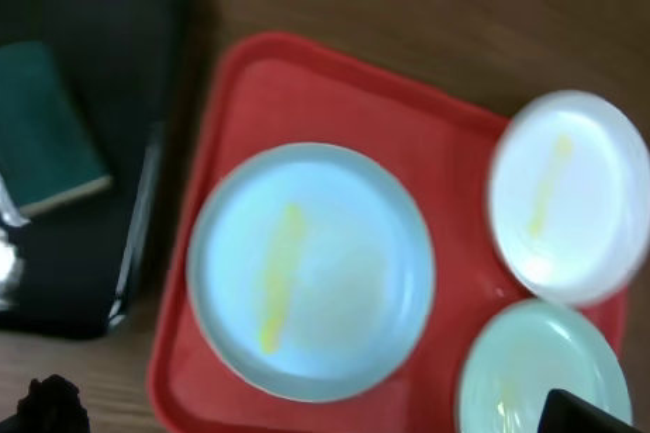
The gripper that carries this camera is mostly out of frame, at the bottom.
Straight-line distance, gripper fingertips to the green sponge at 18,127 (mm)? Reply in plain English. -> The gap is 259 millimeters.
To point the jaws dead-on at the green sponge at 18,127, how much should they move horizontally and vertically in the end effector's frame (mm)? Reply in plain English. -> Go 169 millimeters left and 23 millimeters up.
